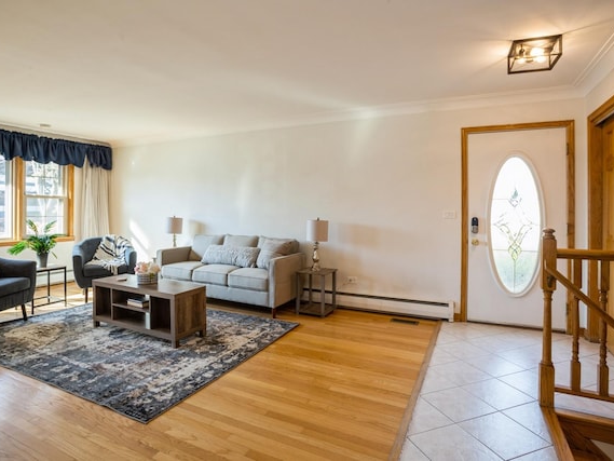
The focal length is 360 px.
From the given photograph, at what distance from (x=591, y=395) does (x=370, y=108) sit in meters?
3.45

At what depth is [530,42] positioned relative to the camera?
269 cm

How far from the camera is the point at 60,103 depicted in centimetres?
410

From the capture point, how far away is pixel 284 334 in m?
3.63

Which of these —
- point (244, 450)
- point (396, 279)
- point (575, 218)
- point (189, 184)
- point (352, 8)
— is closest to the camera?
point (244, 450)

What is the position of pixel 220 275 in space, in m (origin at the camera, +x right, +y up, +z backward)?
(-1.08, -0.57, -4.42)

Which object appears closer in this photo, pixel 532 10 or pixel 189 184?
pixel 532 10

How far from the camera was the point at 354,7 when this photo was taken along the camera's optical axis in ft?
7.23

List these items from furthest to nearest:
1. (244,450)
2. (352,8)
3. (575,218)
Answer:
(575,218)
(352,8)
(244,450)

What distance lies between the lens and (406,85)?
3610 mm

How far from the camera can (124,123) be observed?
5.09m

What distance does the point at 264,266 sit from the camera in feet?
14.7

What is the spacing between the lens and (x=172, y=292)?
3.18 metres

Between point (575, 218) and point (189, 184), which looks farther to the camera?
point (189, 184)

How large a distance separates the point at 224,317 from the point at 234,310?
0.38 meters

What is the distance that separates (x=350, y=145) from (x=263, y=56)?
1.92 meters

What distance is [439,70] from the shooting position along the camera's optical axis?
3.22 m

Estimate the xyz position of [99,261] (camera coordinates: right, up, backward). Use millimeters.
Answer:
(-2868, -434, -4868)

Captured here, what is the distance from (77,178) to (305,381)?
18.4 feet

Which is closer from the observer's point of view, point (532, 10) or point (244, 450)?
point (244, 450)

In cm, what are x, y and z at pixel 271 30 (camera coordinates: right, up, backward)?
(-25, 140, -249)

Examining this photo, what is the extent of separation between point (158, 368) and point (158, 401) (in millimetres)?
495

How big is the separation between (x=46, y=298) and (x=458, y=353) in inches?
199
